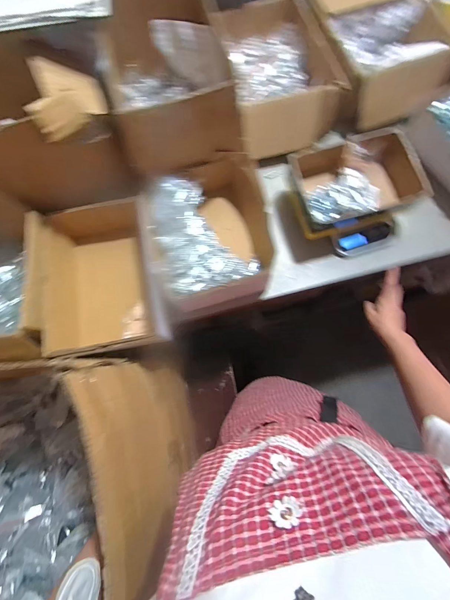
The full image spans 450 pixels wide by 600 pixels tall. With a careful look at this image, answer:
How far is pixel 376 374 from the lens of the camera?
4.424 ft

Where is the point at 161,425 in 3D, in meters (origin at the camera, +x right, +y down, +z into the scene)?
(-0.121, 0.242, 0.525)

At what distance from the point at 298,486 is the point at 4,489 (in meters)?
0.73

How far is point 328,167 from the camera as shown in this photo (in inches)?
24.59

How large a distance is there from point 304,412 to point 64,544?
0.54 metres

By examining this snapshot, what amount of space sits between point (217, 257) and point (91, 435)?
0.38m

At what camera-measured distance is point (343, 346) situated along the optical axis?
147.6 cm

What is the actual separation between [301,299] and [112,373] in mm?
1308

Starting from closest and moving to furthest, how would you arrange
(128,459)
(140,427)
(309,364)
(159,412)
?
(128,459) < (140,427) < (159,412) < (309,364)

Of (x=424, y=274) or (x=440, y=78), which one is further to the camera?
(x=424, y=274)

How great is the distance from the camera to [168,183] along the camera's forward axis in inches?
22.17

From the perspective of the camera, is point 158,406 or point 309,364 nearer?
point 158,406

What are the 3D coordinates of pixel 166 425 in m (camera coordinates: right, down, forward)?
(-0.116, 0.248, 0.541)

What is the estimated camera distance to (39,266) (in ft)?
1.72

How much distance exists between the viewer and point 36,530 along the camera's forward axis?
58.7cm

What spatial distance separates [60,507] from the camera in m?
0.62

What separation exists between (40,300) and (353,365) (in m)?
1.44

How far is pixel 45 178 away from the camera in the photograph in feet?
1.75

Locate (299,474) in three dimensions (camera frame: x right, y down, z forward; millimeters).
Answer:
(72, 167, 260)

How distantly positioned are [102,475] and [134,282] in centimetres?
42.9

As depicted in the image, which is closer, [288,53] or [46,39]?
[46,39]

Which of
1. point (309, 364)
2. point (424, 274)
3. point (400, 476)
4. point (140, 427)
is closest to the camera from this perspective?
point (400, 476)

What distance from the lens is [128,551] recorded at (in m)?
0.34
